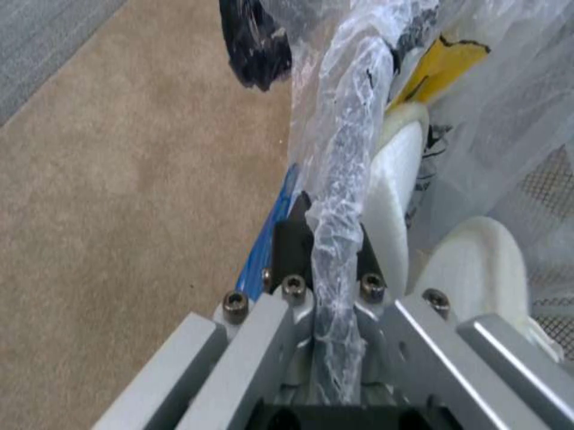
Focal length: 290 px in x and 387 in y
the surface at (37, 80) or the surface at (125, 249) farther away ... the surface at (37, 80)
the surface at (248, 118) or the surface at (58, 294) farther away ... the surface at (248, 118)
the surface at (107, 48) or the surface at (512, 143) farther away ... the surface at (107, 48)
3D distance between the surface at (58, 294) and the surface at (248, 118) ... 0.412 meters
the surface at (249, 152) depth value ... 0.590 meters
